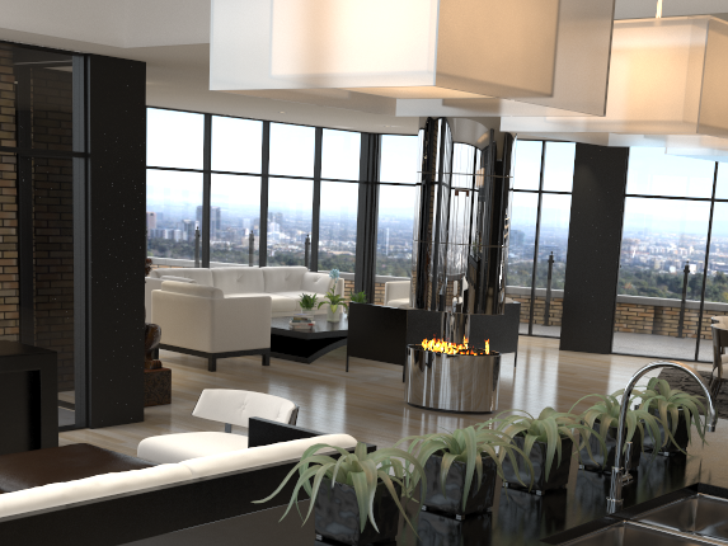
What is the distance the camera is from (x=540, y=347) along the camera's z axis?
14.8 m

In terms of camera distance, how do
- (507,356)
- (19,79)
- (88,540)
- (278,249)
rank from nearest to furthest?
(88,540) → (19,79) → (507,356) → (278,249)

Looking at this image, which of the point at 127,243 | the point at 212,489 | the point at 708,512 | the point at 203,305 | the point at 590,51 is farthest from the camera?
the point at 203,305

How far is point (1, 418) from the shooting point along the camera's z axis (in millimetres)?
7324

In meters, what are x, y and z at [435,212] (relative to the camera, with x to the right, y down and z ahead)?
(0.62, -0.51, 9.84)

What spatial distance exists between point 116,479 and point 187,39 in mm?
4052

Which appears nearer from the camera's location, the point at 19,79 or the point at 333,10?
the point at 333,10

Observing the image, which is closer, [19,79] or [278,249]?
[19,79]

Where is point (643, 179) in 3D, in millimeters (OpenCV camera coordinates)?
(3525, -1170, 14251)

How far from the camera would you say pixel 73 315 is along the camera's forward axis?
8505mm

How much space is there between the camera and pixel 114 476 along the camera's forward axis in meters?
4.12

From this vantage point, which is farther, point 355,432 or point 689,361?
point 689,361

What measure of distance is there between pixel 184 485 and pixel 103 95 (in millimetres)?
4864

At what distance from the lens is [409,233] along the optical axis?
16617 millimetres

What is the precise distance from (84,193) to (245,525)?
616cm

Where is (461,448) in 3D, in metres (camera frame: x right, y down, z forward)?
(0.25, 0.46, 2.89)

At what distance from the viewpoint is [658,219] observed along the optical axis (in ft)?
46.6

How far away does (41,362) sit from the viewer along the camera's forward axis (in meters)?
7.42

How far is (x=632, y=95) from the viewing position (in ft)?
8.74

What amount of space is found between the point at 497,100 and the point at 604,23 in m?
0.30

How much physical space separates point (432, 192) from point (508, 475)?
22.4 ft

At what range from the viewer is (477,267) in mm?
9732

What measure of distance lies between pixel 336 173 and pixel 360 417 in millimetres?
7237
